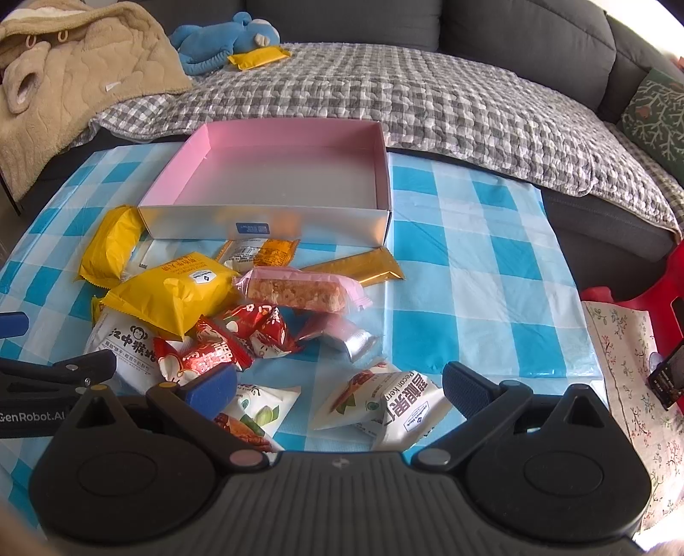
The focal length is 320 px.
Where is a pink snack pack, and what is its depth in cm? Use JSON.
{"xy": [283, 286], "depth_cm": 22.7}
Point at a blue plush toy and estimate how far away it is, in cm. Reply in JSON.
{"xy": [203, 49], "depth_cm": 55.1}
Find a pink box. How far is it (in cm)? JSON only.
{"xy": [312, 180], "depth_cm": 36.4}
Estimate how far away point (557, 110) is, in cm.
52.2
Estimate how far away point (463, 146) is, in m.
0.392
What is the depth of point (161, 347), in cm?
18.8
